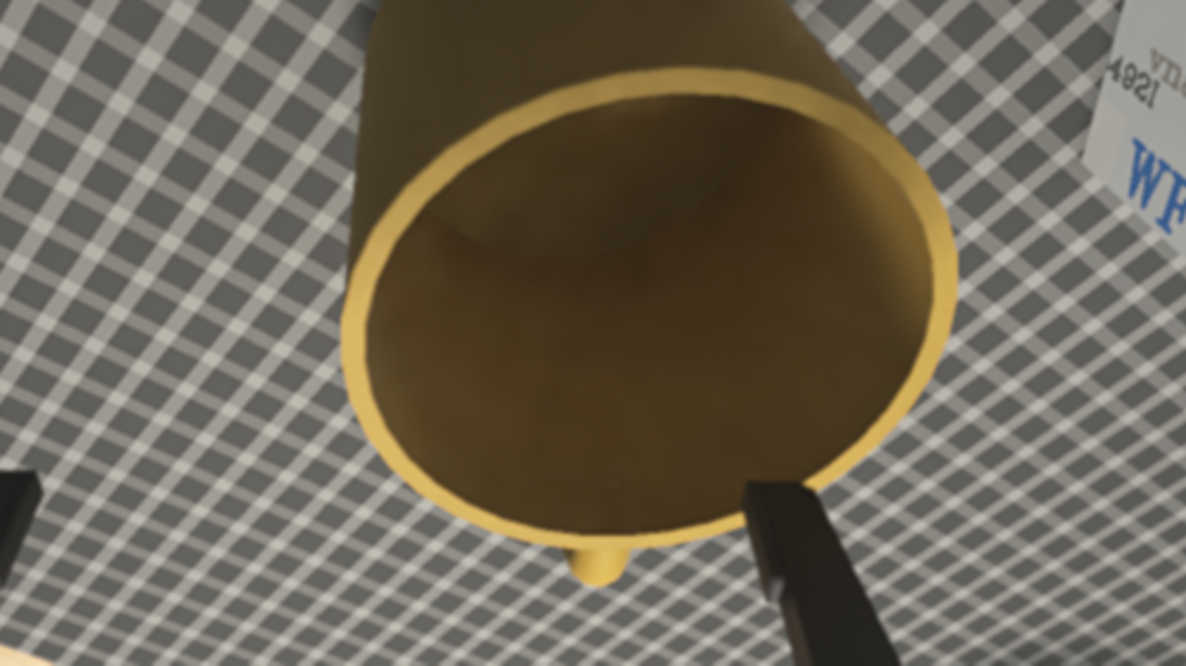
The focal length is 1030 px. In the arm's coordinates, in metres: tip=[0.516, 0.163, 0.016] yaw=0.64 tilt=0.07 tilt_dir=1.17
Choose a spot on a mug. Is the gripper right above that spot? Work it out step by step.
Mug: at (624, 231)
Where the gripper would land: (392, 453)
Gap right in the picture ≈ 0.048 m
Gap up in the picture ≈ -0.013 m (measured in the arm's xy plane; from this camera angle, the point appears above the landing spot)
Picture right, in the arm's axes = (cos(yaw), sin(yaw)) = (cos(0.64), sin(0.64)) = (0.802, 0.597)
Picture up, in the arm's axes = (-sin(yaw), cos(yaw)) = (-0.597, 0.802)
Move = gap right * picture right + gap up * picture up = 0.048 * (0.802, 0.597) + (-0.013) * (-0.597, 0.802) = (0.046, 0.018) m
New position = tip + move = (0.516, 0.163) + (0.046, 0.018) = (0.562, 0.181) m
Length of the move = sqrt(0.046^2 + 0.018^2) = 0.049 m
Lined up (within 0.02 m)? 0.049 >= 0.02, so no
